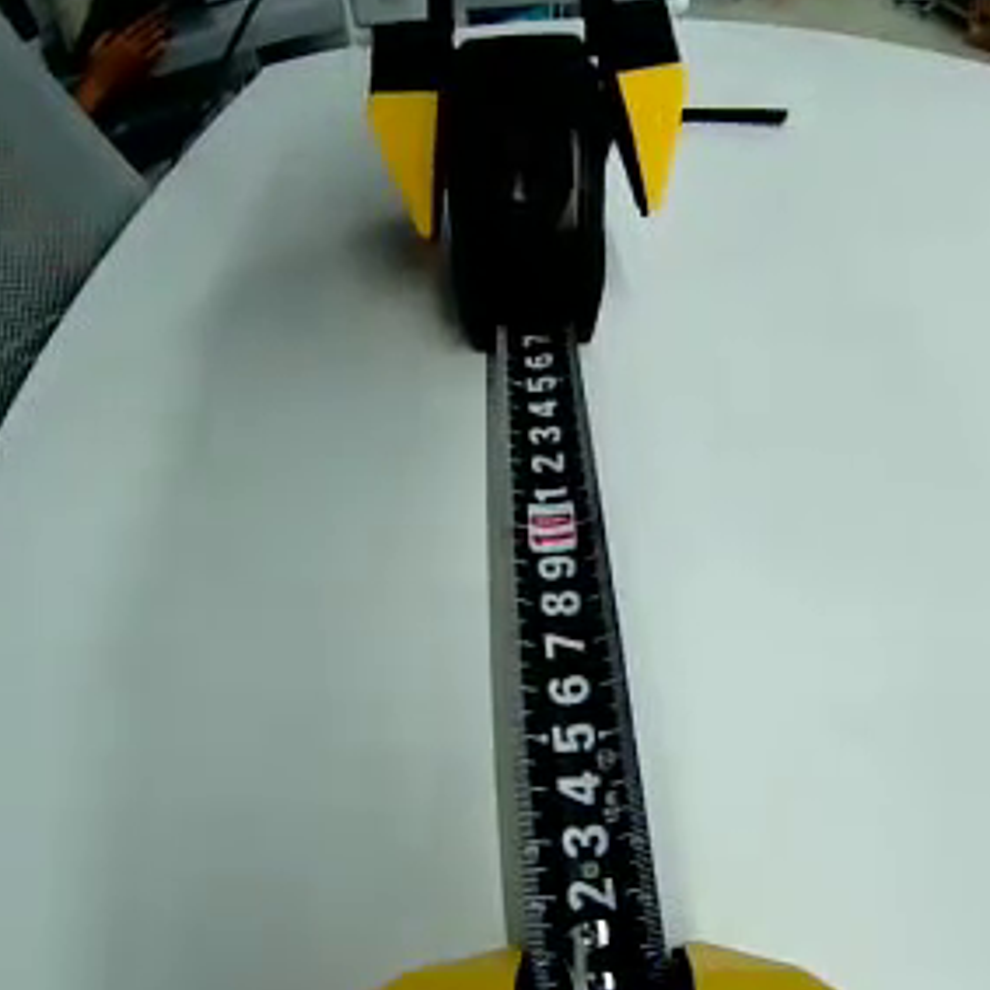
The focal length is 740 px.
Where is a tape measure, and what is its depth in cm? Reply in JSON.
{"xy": [585, 904], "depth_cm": 12.0}
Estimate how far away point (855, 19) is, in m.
2.82
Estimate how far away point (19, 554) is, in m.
0.17
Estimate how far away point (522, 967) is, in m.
0.10
